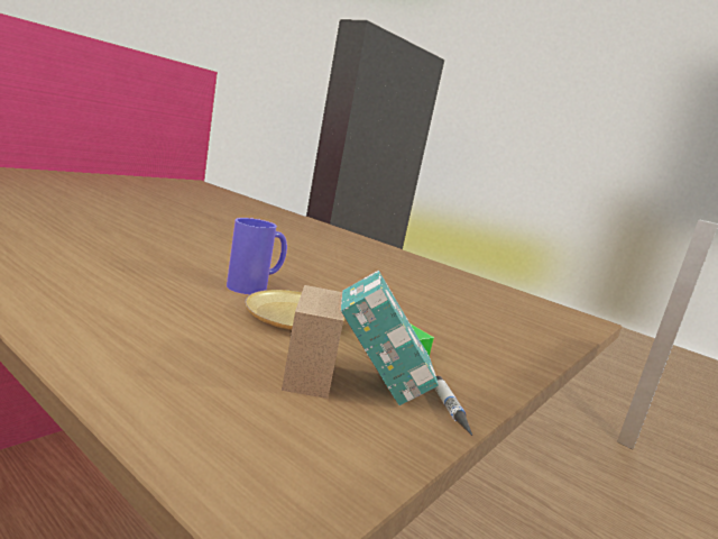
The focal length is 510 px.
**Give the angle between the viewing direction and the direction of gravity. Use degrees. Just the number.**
76

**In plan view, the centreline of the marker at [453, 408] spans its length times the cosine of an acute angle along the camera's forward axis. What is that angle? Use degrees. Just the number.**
13

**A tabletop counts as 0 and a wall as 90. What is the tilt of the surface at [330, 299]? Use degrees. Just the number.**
0

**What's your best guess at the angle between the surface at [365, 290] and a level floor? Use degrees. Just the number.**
41

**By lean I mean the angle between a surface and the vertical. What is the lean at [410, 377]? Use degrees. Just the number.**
0

